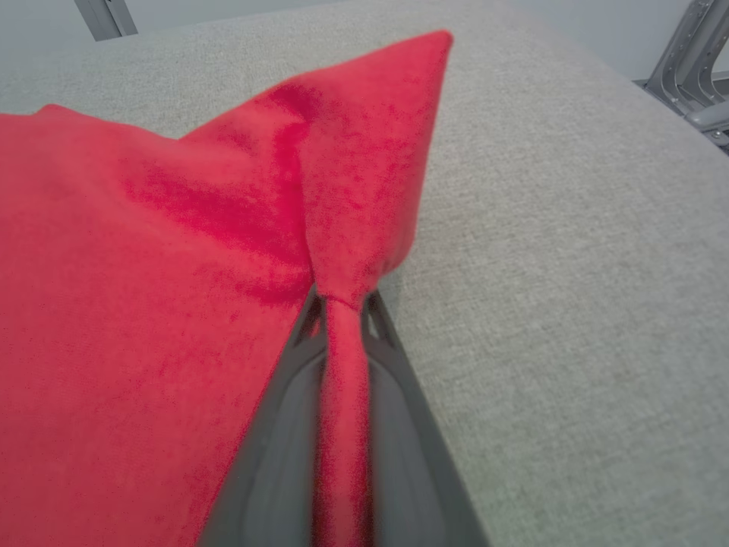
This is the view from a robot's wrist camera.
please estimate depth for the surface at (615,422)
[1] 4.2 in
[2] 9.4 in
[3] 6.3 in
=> 1
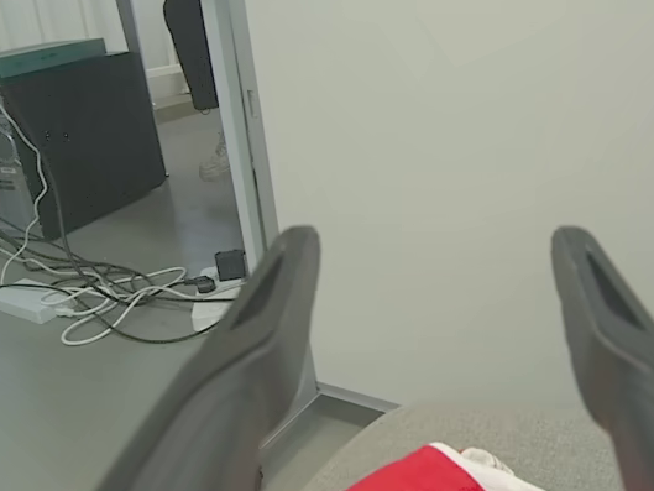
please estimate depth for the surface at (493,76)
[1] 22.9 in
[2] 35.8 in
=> 1
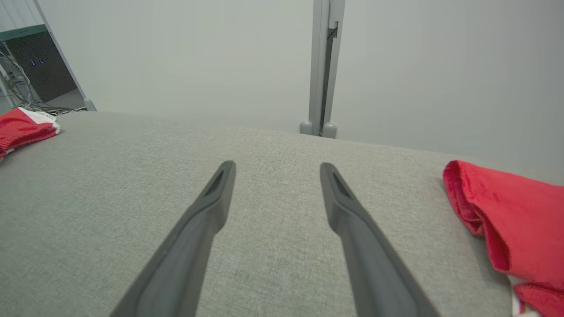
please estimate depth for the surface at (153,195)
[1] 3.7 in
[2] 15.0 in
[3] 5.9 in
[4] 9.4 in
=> 4
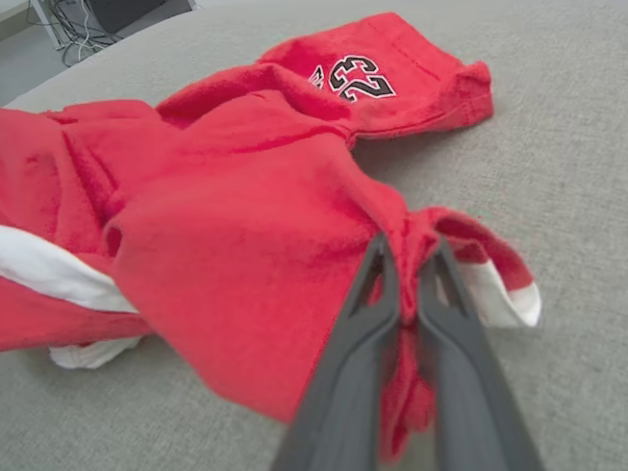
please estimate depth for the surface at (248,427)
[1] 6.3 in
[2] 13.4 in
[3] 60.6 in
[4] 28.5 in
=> 1
